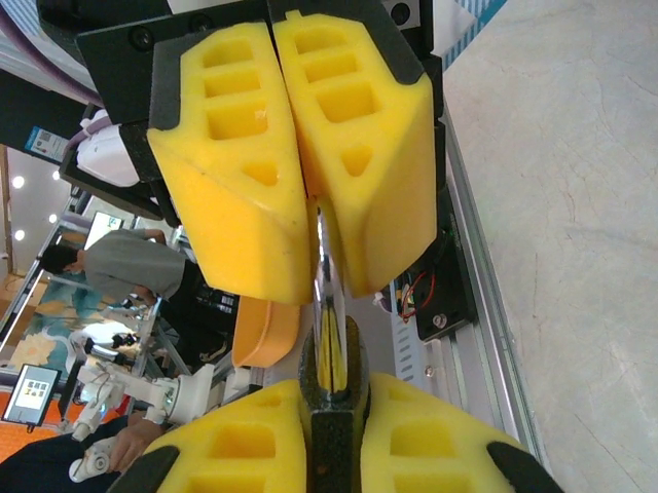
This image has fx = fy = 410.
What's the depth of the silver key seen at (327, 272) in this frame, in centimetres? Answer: I'd estimate 5.9 cm.
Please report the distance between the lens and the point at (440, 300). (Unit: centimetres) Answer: The depth is 40.0 cm.
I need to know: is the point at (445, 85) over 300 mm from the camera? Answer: Yes
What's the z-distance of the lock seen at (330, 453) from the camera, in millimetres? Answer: It's about 64 mm away.
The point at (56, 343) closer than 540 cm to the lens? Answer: Yes
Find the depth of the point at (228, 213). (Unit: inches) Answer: The point at (228, 213) sits about 2.5 in away.
